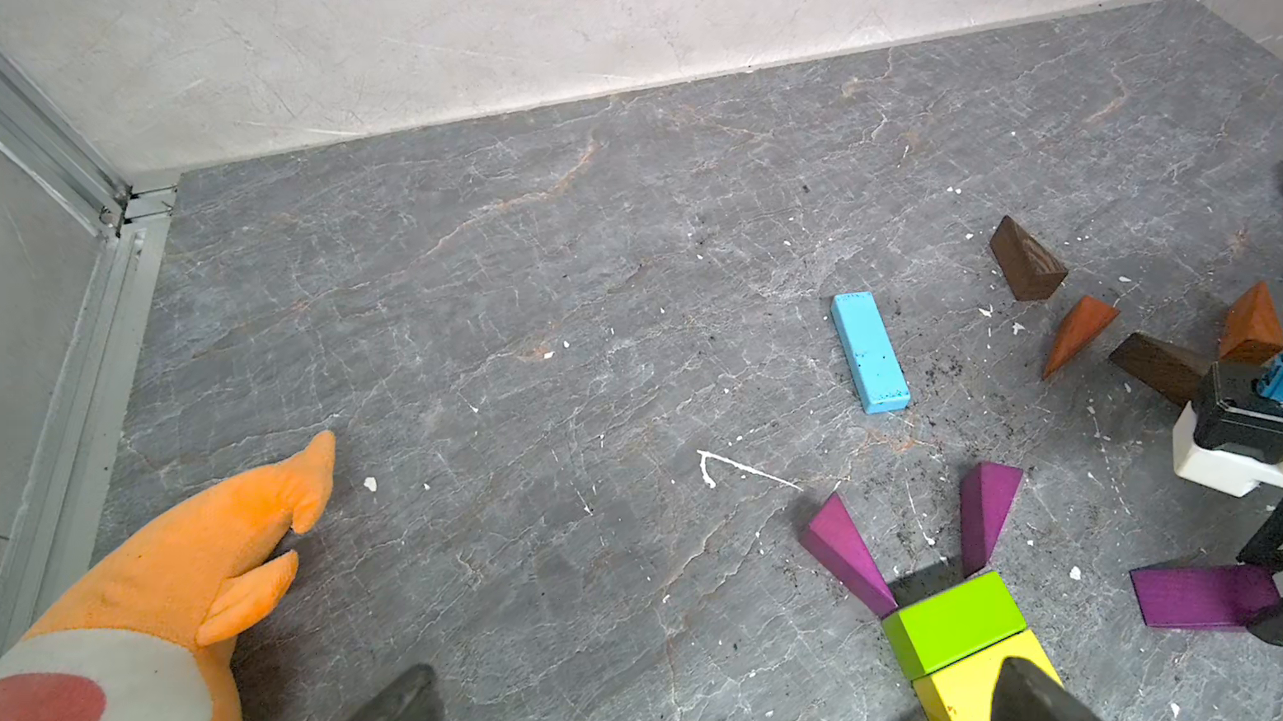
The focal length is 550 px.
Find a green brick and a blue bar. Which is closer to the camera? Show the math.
Green brick: pixel (962, 620), depth ≈ 27.8 cm
Blue bar: pixel (869, 352), depth ≈ 37.6 cm
Compare the depths: 27.8 < 37.6
Answer: green brick
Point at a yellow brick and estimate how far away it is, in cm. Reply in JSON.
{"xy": [951, 691], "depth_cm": 26.2}
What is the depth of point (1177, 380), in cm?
37.1
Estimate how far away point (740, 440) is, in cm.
35.5
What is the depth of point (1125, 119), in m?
0.545
